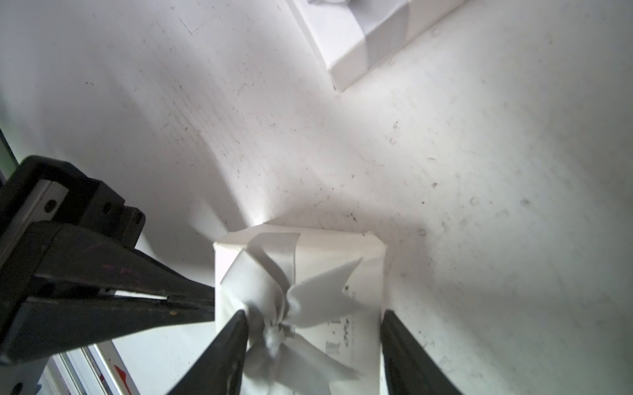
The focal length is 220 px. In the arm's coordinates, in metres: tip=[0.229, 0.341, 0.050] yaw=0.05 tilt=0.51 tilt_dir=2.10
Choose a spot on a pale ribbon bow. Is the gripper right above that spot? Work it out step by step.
Pale ribbon bow: at (283, 300)
Spot straight below the gripper: (316, 321)
Gap right in the picture ≈ -0.011 m
Gap up in the picture ≈ 0.011 m
Picture right, in the arm's axes = (cos(yaw), sin(yaw)) = (cos(0.05), sin(0.05)) = (0.999, 0.050)
Picture up, in the arm's axes = (-sin(yaw), cos(yaw)) = (-0.050, 0.999)
Move = gap right × picture right + gap up × picture up = -0.011 × (0.999, 0.050) + 0.011 × (-0.050, 0.999) = (-0.012, 0.010) m
Target = tip + move = (0.229, 0.341) + (-0.012, 0.010) = (0.217, 0.351) m
Length of the move = √((-0.012)² + 0.010²) = 0.016 m
Lined up (within 0.02 m)? 0.016 < 0.02, so yes
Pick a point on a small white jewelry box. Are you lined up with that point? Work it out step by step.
Small white jewelry box: at (342, 270)
Spot straight below the gripper: (316, 321)
Gap right in the picture ≈ 0.011 m
Gap up in the picture ≈ 0.021 m
Picture right, in the arm's axes = (cos(yaw), sin(yaw)) = (cos(0.05), sin(0.05)) = (0.999, 0.050)
Picture up, in the arm's axes = (-sin(yaw), cos(yaw)) = (-0.050, 0.999)
Move = gap right × picture right + gap up × picture up = 0.011 × (0.999, 0.050) + 0.021 × (-0.050, 0.999) = (0.010, 0.022) m
Target = tip + move = (0.229, 0.341) + (0.010, 0.022) = (0.239, 0.363) m
Length of the move = √(0.010² + 0.022²) = 0.024 m
Lined up (within 0.02 m)? 0.024 ≥ 0.02, so no
